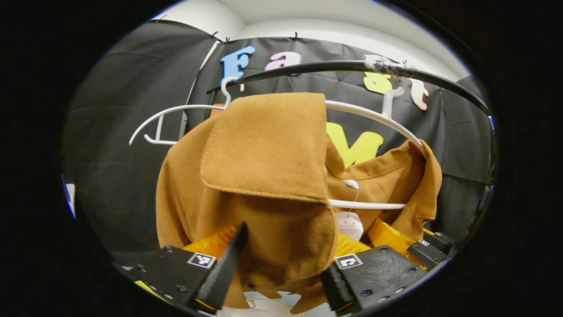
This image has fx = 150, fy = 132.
[INFO] distance camera to the surface at column 353, row 73 (mm): 569
[INFO] dist the surface at column 289, row 130 to the white tag near column 349, row 224 (mm): 121
[INFO] further back: the brown coat near column 267, row 153 or the black rail near column 316, row 67: black rail
[INFO] the surface at column 215, row 63 depth estimate (mm): 761
[INFO] camera range to the surface at column 289, row 130 (mm): 73
[INFO] the surface at column 184, row 200-to-surface at column 331, row 194 depth gap (mm): 29
